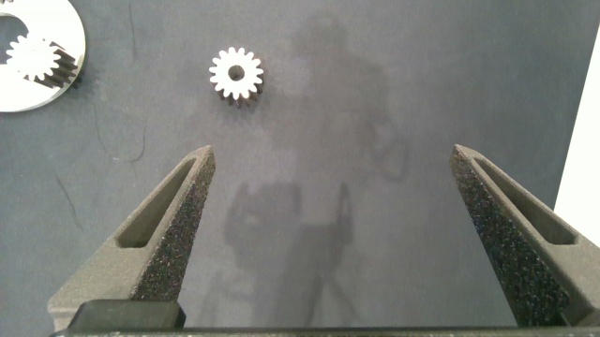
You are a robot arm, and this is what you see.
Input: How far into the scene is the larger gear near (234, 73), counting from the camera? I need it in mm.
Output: 302 mm
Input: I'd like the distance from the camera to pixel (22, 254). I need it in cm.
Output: 29.1 cm
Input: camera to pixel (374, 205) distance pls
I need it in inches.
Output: 13.0 in
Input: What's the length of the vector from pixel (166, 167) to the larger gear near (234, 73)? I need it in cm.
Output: 11.7 cm
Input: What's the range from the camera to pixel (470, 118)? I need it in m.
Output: 0.346 m
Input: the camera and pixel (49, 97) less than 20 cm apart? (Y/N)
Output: N
